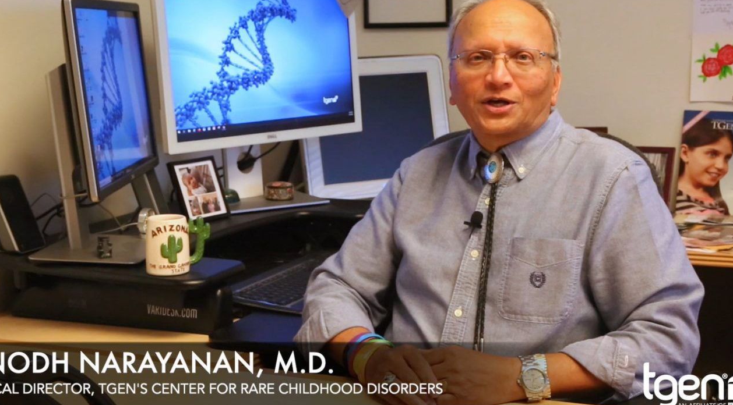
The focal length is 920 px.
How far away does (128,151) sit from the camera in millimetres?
1930

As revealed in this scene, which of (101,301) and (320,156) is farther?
(320,156)

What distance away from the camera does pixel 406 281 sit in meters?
1.63

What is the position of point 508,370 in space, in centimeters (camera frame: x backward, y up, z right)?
(-138, -25, 21)

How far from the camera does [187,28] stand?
2.17 metres

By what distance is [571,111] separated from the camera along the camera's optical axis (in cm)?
304

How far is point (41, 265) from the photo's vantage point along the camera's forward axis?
175 cm

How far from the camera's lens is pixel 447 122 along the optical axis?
2909 mm

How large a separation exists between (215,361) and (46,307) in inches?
16.3

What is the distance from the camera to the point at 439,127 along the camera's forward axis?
9.49 feet

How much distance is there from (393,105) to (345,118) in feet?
1.01

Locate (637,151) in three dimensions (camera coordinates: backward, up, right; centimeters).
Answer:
(-165, 9, 48)

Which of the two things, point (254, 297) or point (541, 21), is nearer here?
point (541, 21)

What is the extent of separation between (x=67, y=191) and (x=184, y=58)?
1.74 feet

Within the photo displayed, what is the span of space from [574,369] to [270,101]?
1.23 metres

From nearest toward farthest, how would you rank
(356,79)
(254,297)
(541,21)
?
1. (541,21)
2. (254,297)
3. (356,79)

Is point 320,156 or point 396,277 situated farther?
point 320,156

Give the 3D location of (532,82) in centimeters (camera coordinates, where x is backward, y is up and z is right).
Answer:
(-154, 20, 28)

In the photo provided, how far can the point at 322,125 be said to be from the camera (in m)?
2.53

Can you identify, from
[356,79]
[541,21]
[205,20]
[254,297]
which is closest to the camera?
[541,21]

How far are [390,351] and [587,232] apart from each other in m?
0.38

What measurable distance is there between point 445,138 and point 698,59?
1394 mm

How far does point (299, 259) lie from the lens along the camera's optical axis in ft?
7.17
